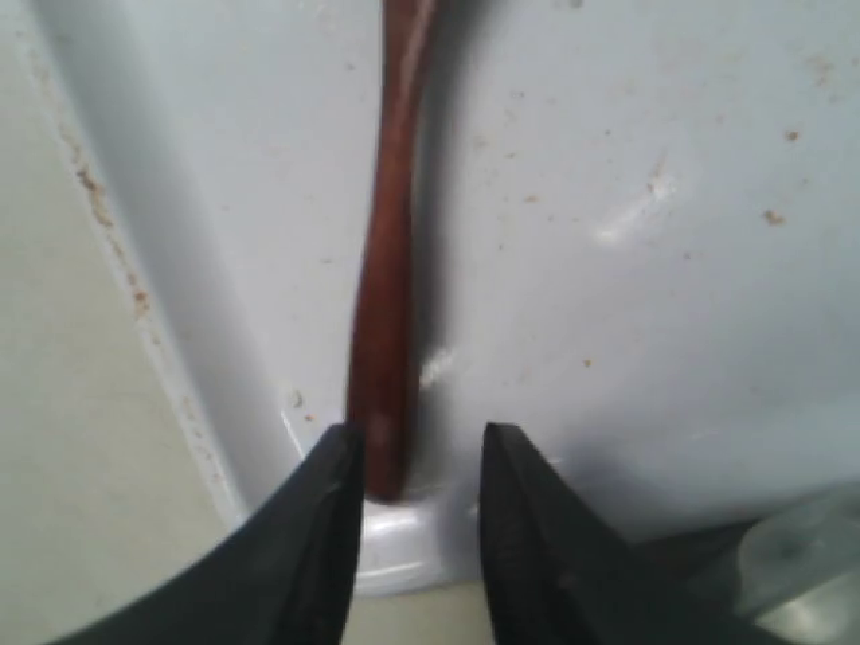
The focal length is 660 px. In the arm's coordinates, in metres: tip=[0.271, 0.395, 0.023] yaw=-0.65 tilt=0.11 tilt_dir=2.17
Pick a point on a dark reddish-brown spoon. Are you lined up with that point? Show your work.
Dark reddish-brown spoon: pixel (380, 393)
Going straight down, the gripper lands at: (439, 391)
Gap right in the picture: about -0.012 m
Gap up in the picture: about 0.003 m
Picture right, in the arm's axes = (cos(yaw), sin(yaw)) = (cos(-0.65), sin(-0.65)) = (0.796, -0.605)
Picture up, in the arm's axes = (-sin(yaw), cos(yaw)) = (0.605, 0.796)
Move = gap right * picture right + gap up * picture up = -0.012 * (0.796, -0.605) + 0.003 * (0.605, 0.796) = (-0.008, 0.010) m
Goal = tip + move = (0.271, 0.395) + (-0.008, 0.010) = (0.263, 0.405) m
Distance to move = sqrt((-0.008)^2 + 0.010^2) = 0.013 m
Lined up (within 0.02 m)? 0.013 < 0.02, so yes
